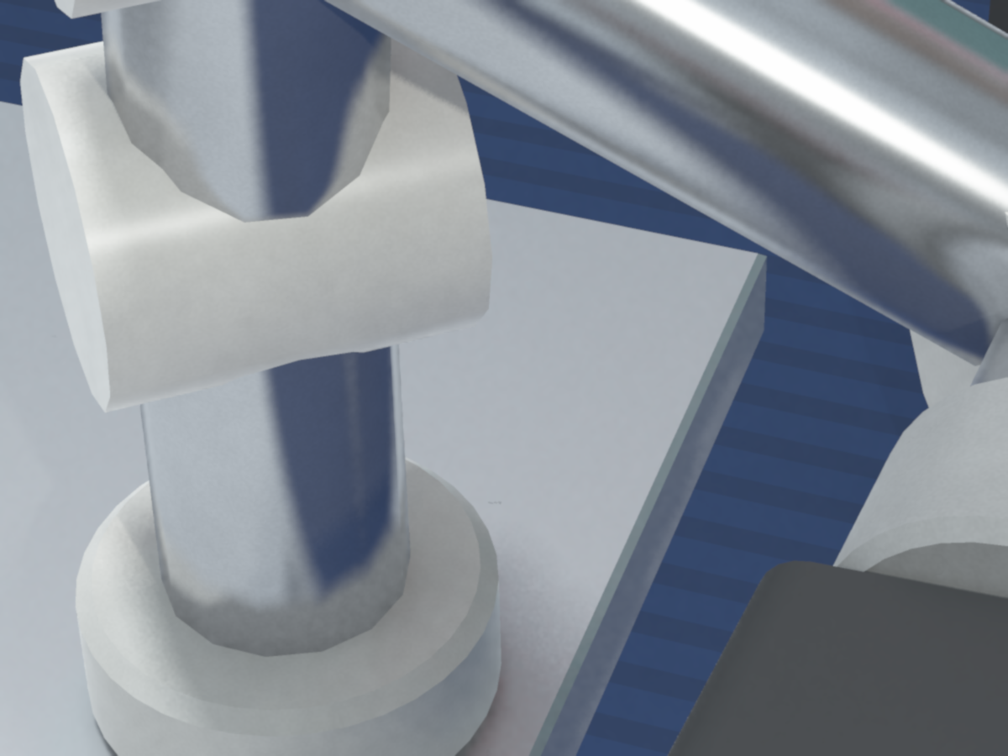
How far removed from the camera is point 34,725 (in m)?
0.77

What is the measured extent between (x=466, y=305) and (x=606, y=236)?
8.83 inches

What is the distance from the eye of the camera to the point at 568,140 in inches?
83.62

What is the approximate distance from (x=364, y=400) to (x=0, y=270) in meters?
0.22

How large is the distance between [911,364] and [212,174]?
1.35 metres

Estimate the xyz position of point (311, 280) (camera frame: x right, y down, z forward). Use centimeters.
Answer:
(-3.8, -1.9, 65.8)

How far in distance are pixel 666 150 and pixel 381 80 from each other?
0.239 feet

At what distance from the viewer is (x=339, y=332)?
0.67m

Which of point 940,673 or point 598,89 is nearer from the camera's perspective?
point 940,673

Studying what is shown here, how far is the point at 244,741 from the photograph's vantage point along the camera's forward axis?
0.73 m

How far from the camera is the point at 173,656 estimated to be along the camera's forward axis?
2.417 feet

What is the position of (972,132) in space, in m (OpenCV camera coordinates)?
(0.083, -0.043, 0.593)

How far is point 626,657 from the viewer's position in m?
1.78

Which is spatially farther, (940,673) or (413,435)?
(413,435)

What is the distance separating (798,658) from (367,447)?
0.20m

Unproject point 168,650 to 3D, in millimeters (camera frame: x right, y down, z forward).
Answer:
(-74, 60, 738)

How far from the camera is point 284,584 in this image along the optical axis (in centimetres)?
72.2

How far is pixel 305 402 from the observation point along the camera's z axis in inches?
27.12

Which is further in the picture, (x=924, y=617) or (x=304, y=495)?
(x=304, y=495)

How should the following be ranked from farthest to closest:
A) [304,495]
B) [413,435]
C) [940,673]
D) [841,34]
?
[413,435], [304,495], [841,34], [940,673]

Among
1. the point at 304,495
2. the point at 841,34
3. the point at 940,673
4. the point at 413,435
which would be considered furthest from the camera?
the point at 413,435

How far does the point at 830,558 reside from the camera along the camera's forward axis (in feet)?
6.03

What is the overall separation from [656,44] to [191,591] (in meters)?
0.21
